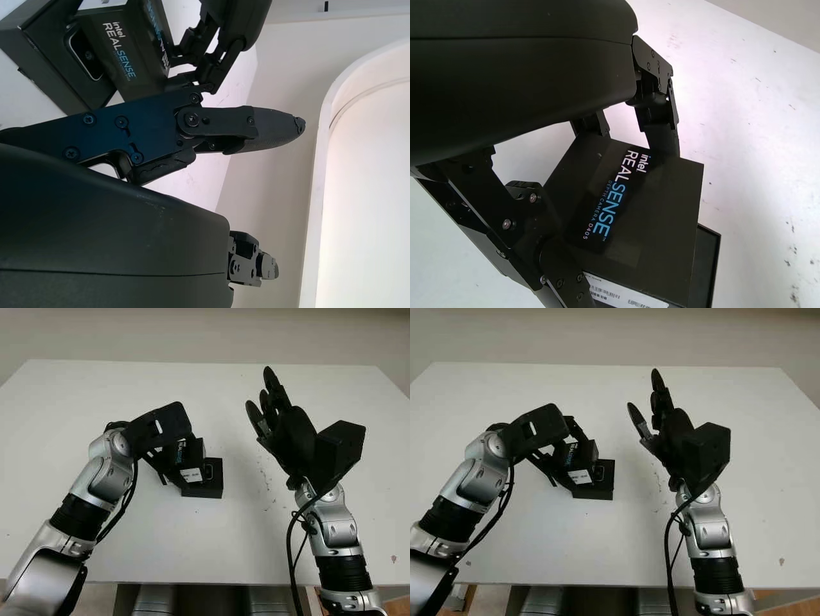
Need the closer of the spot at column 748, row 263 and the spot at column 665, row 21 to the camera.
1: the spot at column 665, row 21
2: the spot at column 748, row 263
2
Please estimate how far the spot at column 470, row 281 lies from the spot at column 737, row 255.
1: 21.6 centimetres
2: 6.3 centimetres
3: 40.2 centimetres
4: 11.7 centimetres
1
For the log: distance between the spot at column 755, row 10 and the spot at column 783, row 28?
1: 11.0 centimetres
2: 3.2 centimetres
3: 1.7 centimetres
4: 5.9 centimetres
4
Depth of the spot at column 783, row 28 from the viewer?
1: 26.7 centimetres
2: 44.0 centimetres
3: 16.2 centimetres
2
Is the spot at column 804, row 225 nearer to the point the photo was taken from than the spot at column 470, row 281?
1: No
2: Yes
1
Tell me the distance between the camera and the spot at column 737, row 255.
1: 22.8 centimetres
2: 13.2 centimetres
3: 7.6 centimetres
1
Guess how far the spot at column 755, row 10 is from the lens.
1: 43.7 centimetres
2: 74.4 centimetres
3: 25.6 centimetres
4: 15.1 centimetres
1
